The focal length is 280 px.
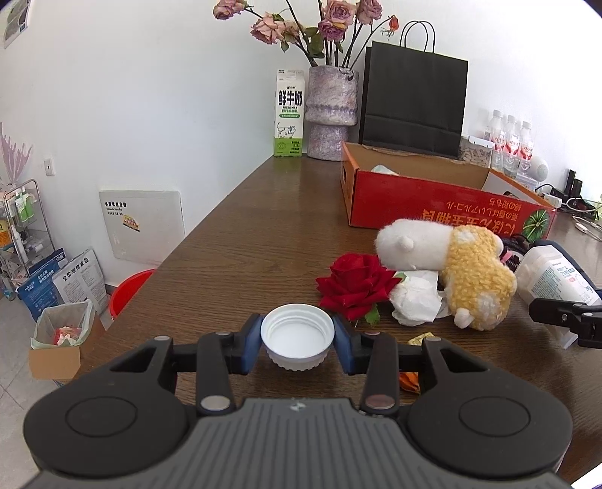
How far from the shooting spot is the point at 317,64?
59.8 centimetres

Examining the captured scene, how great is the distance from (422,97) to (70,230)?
1594mm

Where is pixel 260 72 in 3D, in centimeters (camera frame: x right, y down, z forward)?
(-11.0, -52.1, 69.1)

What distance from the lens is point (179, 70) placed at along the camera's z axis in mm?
701

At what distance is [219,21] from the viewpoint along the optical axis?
612 mm

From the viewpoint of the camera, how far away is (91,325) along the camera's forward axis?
2.239 feet

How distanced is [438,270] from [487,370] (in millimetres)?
164

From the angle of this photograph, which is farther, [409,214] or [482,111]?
[482,111]

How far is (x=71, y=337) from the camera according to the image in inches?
26.83

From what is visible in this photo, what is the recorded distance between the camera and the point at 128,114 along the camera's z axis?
0.79 m

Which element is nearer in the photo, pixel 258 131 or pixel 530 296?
pixel 530 296

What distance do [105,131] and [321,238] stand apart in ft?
3.37

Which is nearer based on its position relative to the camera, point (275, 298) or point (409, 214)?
point (275, 298)

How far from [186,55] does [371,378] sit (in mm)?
966

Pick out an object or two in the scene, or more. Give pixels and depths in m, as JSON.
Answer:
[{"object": "wooden table", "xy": [263, 233], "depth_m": 0.321}, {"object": "white screw lid", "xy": [297, 331], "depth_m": 0.144}]

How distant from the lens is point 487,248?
0.641 feet

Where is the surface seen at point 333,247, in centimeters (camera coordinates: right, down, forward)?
(3.7, -0.4, 29.9)

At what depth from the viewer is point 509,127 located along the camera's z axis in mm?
612
